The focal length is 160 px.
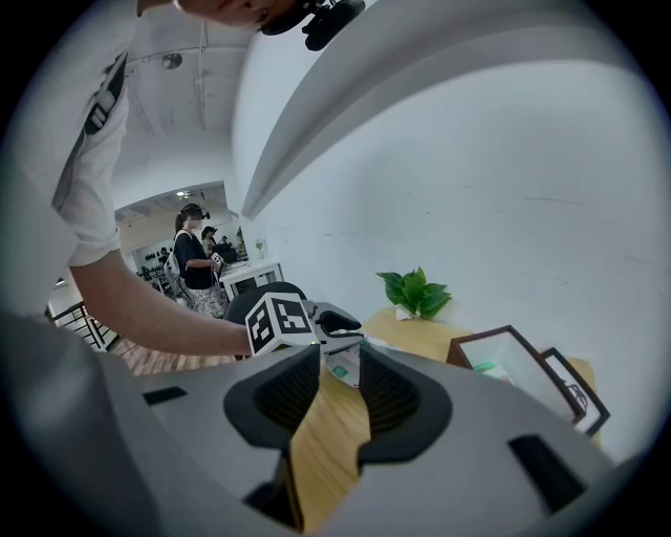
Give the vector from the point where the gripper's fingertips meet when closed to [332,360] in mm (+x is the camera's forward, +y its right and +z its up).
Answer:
(210, -3, -148)

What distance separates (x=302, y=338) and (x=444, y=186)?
40.9 centimetres

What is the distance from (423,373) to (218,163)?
3723mm

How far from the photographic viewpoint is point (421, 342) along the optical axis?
34.5 centimetres

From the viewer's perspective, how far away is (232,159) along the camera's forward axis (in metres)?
2.300

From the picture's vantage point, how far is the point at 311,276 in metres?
1.039

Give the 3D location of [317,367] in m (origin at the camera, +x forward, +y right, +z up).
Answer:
(0.102, -0.014, -0.071)

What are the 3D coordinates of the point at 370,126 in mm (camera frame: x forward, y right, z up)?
(379, 100, 424)

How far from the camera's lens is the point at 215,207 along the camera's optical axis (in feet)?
12.661

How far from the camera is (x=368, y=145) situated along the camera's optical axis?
41.1 centimetres

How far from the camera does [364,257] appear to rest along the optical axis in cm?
58.1

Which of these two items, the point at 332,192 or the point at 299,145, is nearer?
the point at 332,192

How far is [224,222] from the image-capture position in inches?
161.12

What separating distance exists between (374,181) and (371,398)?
50.5cm

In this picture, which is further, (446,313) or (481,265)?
(446,313)

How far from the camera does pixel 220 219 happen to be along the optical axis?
4.013m

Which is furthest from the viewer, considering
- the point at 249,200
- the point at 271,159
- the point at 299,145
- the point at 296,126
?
the point at 249,200

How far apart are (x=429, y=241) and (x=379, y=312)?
278 mm

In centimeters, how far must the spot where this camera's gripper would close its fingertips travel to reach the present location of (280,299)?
12.1

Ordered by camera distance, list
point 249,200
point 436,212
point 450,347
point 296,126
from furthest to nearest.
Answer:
point 249,200 → point 296,126 → point 436,212 → point 450,347

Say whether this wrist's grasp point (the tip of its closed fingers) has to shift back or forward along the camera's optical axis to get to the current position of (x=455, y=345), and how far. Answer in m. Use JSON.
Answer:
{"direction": "forward", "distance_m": 0.100}

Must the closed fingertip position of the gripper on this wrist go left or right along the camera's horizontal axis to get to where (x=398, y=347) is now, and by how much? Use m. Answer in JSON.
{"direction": "right", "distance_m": 0.157}

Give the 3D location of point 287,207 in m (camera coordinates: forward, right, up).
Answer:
(1.051, -0.348, 0.426)

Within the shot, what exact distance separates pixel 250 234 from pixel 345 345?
3043mm

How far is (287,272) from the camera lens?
1515 millimetres

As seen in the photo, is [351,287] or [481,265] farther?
[351,287]

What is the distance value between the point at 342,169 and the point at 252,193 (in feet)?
4.463
